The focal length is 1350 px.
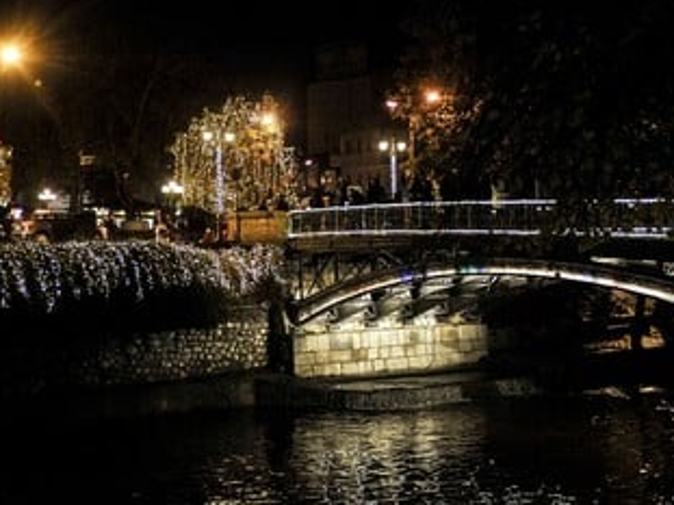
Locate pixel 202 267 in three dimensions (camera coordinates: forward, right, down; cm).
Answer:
(3547, -353, 40)

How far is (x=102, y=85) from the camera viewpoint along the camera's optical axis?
201 feet

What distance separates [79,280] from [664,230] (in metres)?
15.5

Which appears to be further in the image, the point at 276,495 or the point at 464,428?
the point at 464,428

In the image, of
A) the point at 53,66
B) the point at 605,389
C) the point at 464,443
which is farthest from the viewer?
the point at 53,66

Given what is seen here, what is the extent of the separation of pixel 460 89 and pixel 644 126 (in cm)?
156

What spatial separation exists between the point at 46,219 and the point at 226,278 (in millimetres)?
11031

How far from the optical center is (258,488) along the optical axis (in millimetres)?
24305

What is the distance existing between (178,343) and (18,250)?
4.70m

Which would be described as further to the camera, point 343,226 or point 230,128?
point 230,128

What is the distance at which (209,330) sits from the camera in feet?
115

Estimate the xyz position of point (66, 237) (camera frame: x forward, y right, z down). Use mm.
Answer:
(41713, -8408, -469)

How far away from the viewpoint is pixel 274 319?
120 ft

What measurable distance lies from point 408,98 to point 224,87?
651 inches

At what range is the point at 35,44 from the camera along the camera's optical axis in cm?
6032

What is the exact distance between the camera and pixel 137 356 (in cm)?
3341

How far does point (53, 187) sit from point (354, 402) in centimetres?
3947

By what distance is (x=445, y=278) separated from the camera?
32.7 metres

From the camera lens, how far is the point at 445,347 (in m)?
38.7

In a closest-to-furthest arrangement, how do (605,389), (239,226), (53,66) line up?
(605,389) < (239,226) < (53,66)

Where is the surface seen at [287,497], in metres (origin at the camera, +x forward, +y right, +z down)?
(23.68, -0.87, 4.27)

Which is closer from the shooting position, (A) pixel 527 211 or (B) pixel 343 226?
(A) pixel 527 211

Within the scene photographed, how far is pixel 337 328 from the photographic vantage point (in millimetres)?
36726
